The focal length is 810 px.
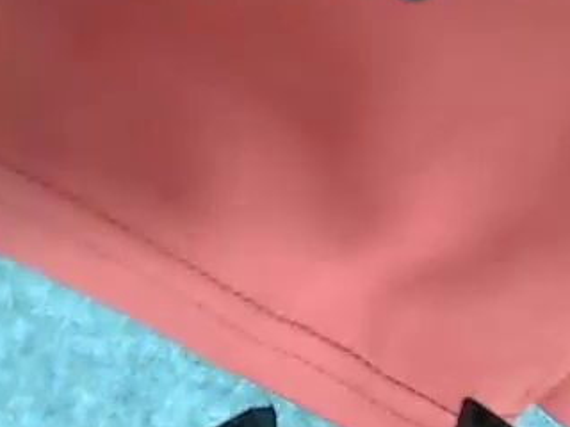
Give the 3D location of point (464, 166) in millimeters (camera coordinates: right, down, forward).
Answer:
(31, -8, 141)

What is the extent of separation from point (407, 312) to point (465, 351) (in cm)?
1.4

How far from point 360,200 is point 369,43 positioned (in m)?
0.027

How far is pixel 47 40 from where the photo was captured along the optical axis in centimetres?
13.1

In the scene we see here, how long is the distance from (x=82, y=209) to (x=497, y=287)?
75mm

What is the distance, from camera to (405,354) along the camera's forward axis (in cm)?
15.2

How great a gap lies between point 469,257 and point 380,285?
0.056 ft

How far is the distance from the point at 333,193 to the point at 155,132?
32mm

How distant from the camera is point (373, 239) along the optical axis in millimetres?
145

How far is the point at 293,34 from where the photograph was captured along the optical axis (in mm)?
133

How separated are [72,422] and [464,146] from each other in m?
0.092

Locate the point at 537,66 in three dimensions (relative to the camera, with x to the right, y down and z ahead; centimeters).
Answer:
(4.2, -2.4, 13.7)

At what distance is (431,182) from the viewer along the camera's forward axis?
0.466ft

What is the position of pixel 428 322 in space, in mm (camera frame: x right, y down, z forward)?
(27, 20, 149)

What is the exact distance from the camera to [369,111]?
5.44 inches

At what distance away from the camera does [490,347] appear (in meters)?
0.151

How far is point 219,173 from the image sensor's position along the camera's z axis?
0.141 meters

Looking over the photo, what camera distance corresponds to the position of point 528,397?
0.514 ft
